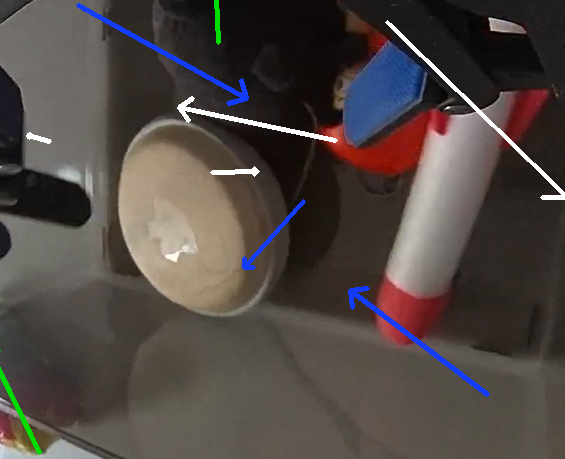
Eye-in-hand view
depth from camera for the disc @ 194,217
25.1 cm
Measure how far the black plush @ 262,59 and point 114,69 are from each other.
12.9 cm
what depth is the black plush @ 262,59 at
21.9 cm
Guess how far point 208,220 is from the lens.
24.8 cm
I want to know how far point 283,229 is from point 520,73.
16.8 cm
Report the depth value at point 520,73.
9.1 cm
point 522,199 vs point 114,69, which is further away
point 114,69
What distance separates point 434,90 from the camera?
10.1 cm
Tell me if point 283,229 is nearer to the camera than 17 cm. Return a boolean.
false
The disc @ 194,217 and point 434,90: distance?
16.6 cm
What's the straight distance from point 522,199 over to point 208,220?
13.9 cm
